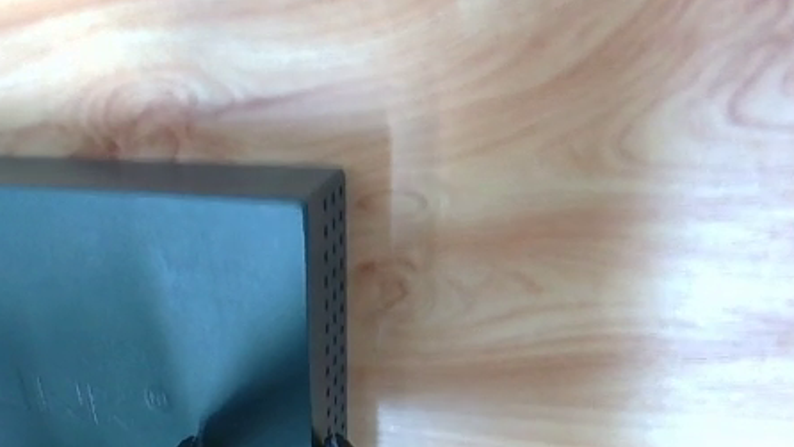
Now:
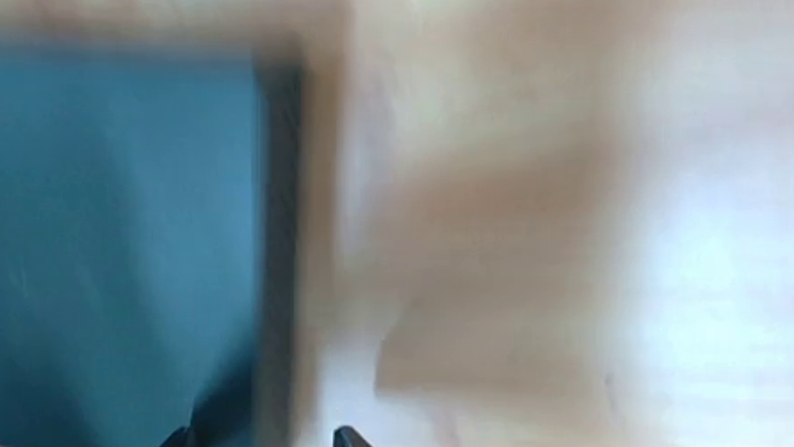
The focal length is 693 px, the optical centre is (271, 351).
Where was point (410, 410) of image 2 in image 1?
out of view
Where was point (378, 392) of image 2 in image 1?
out of view
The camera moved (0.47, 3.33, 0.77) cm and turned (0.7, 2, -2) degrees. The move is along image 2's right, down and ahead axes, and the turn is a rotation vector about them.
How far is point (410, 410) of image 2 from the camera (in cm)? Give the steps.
Match in image 1: out of view, so can't triangulate
Estimated depth ≈ 15.8 cm
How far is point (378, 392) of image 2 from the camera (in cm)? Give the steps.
Match in image 1: out of view, so can't triangulate
Estimated depth ≈ 15.9 cm
